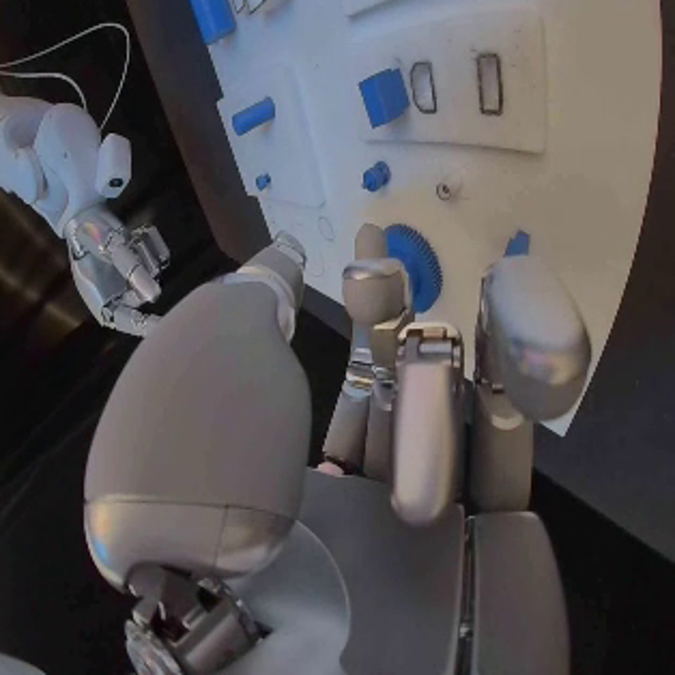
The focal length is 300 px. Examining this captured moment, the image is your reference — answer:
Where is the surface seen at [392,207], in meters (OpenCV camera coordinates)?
(0.042, -0.076, 0.206)

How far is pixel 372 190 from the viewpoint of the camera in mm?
193

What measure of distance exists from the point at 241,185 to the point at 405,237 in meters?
0.265

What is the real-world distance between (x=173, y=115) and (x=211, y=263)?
2.452 feet

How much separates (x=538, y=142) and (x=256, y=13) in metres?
0.225

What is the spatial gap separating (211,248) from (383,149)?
110.9 centimetres

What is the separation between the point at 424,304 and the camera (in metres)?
0.211

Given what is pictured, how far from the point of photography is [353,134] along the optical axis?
0.190 metres

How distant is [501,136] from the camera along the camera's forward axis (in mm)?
116

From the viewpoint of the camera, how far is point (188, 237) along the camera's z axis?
3.274 ft

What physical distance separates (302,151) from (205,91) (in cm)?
20.3

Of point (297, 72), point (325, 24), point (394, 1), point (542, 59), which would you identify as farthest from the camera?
point (297, 72)

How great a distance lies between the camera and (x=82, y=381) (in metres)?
0.911

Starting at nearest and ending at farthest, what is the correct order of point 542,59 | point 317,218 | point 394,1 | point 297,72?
point 542,59 → point 394,1 → point 297,72 → point 317,218

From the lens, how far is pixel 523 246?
14.0 cm

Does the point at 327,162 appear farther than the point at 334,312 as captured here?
No

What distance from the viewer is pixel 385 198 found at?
20.6 centimetres

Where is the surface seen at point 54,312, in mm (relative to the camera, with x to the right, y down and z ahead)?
(-1181, -54, 861)

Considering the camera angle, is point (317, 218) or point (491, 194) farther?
point (317, 218)

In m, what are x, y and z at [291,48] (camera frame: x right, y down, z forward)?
(-0.032, -0.177, 0.177)

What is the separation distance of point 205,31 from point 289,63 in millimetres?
90

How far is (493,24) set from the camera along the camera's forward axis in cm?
8.8

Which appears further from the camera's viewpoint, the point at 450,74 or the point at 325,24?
the point at 325,24
